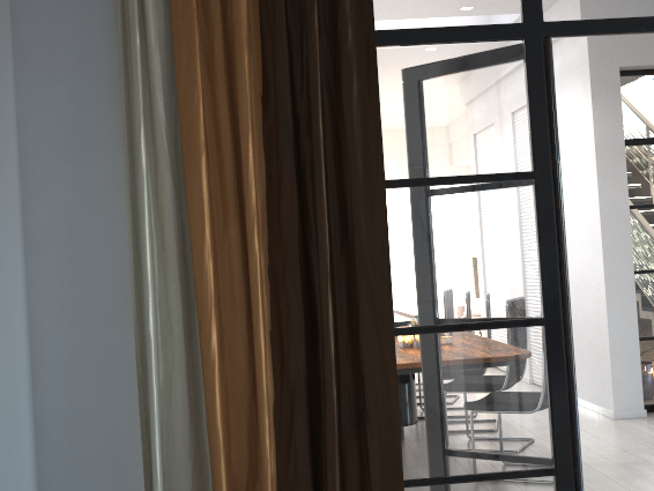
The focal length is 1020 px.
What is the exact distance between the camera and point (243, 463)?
3.20m

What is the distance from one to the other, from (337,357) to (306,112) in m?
0.78

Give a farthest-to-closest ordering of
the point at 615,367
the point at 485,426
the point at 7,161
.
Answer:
the point at 615,367 → the point at 485,426 → the point at 7,161

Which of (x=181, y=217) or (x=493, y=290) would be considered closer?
(x=181, y=217)

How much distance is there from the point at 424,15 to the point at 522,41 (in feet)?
1.18

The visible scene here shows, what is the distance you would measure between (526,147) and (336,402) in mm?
1156

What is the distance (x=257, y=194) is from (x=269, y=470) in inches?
33.7

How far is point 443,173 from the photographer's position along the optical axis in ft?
11.7

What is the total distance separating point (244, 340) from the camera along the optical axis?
3.21 meters

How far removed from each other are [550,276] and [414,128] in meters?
0.70

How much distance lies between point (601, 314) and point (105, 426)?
5.54m

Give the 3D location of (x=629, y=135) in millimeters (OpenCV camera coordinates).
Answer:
(2389, -869, 8128)

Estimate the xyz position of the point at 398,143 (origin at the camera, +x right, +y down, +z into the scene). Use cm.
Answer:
(25, -35, 357)

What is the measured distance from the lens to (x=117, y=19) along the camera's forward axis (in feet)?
10.6

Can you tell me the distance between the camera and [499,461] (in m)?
3.58

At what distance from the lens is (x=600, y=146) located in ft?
26.0

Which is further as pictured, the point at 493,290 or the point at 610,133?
the point at 610,133

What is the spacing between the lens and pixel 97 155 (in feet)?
10.7

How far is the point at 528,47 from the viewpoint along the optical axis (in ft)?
11.8

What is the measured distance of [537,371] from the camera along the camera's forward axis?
359 centimetres

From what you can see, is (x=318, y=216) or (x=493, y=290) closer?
(x=318, y=216)

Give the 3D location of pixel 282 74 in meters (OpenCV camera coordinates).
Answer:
(-0.14, -0.54, 3.22)

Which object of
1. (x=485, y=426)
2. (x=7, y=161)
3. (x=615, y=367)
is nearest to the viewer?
(x=7, y=161)
